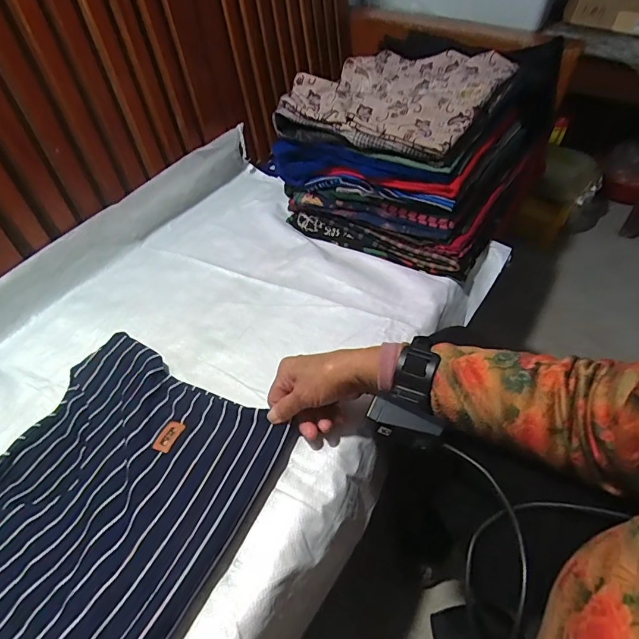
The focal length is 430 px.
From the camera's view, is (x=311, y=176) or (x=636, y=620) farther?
(x=311, y=176)

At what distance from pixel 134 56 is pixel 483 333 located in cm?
100.5

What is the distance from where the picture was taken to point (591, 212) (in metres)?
1.279

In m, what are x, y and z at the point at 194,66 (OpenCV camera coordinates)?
(-0.210, -0.427, 0.732)

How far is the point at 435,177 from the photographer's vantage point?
0.595 meters

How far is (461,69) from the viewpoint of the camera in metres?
0.702

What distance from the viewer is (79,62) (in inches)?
22.78

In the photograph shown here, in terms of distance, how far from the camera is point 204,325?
1.982 feet

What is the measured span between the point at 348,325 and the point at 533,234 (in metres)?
0.894

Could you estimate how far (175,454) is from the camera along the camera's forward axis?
44.5 cm

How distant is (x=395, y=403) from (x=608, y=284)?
3.687 ft

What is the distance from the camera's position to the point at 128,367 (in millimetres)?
534

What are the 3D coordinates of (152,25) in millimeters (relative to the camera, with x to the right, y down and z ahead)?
(-250, -439, 649)

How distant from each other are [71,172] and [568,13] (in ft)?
3.725

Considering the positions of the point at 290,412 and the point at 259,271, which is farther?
the point at 259,271

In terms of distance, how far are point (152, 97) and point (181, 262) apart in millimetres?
260

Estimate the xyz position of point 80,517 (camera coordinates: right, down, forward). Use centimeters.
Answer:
(-22.6, 18.7, 41.0)

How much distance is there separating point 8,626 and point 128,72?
0.675m

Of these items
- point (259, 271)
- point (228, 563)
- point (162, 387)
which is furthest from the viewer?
point (259, 271)

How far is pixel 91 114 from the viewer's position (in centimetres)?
61.0

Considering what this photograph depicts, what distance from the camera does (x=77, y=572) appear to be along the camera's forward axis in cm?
37.5

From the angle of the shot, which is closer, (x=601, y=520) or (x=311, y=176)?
(x=601, y=520)

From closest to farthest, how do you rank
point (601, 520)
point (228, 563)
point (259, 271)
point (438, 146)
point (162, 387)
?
point (601, 520) → point (228, 563) → point (162, 387) → point (438, 146) → point (259, 271)
